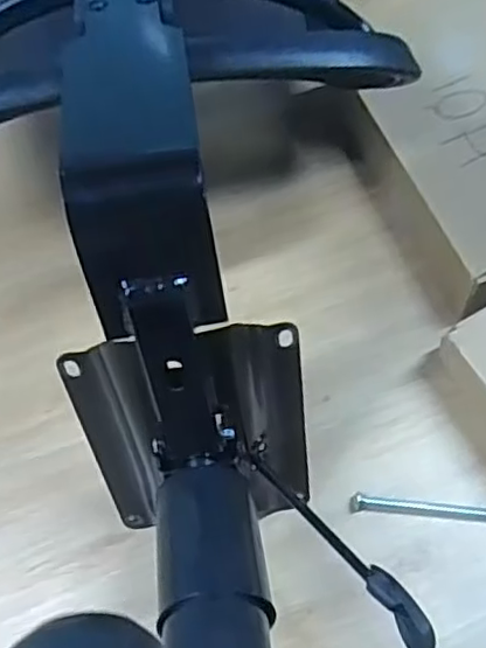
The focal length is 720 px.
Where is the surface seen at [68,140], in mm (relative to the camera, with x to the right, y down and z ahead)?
(-94, -96, 422)

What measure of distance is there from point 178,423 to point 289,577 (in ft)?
0.635

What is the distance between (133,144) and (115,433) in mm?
211

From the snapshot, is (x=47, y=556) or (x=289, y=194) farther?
(x=289, y=194)

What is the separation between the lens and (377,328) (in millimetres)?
702

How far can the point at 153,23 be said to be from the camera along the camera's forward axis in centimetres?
51.4

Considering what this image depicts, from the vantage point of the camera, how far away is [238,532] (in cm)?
47.1

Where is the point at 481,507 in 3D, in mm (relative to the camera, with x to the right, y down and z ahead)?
(209, 159, 599)

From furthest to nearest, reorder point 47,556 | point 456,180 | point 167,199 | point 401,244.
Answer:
point 401,244 > point 456,180 > point 47,556 > point 167,199

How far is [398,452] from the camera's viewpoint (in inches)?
24.82

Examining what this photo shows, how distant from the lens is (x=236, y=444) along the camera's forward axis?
1.696 feet

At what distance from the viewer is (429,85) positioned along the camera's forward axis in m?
0.717

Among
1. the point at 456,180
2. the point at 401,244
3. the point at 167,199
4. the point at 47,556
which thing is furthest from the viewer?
the point at 401,244

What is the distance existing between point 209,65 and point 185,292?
183mm

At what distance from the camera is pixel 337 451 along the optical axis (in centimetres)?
62.6

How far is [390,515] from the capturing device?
602 millimetres

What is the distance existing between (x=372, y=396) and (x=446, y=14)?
0.369 meters

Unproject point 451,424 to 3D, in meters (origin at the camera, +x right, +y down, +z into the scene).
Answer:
(0.190, 0.092, 0.639)

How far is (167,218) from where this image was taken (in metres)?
0.413

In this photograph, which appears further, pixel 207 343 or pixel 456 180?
pixel 456 180

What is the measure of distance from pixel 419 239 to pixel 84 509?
0.411 meters

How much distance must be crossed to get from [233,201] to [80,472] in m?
0.326
